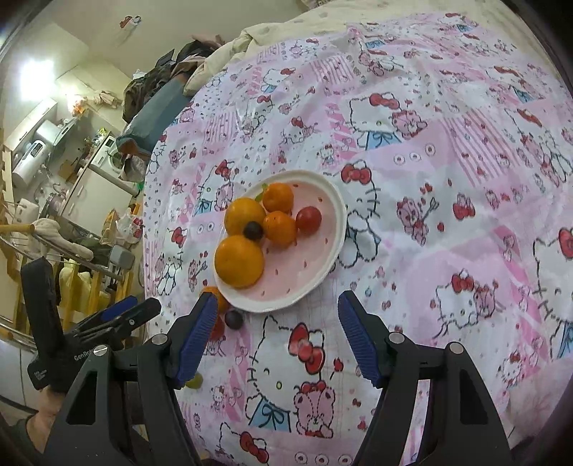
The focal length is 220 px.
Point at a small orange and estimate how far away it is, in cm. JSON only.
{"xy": [277, 196], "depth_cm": 29.1}
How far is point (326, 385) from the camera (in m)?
0.173
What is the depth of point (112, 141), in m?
2.053
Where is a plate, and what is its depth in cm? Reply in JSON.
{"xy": [297, 269], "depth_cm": 26.2}
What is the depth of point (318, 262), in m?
0.245
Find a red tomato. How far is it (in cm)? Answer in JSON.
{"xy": [309, 217], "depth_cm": 25.8}
